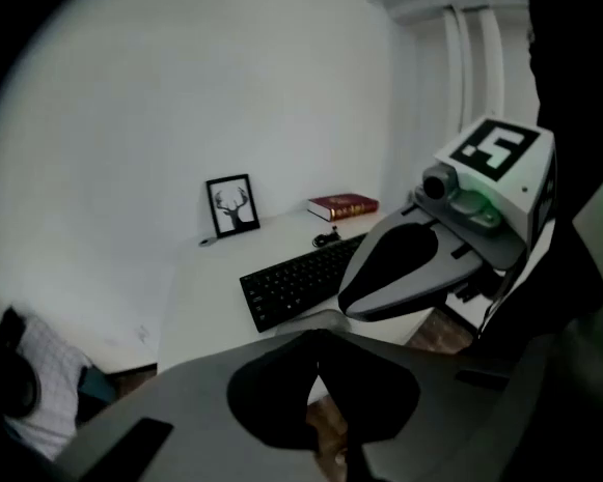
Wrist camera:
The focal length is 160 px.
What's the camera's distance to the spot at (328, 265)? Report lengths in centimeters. 32.0 cm.
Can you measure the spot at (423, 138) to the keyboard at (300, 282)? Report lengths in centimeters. 116.4 cm.
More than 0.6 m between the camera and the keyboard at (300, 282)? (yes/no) No.
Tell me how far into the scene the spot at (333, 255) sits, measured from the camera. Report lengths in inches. 13.6 in.
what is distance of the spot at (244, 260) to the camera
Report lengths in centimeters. 39.2 cm.
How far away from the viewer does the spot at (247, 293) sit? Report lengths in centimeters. 26.7 cm.
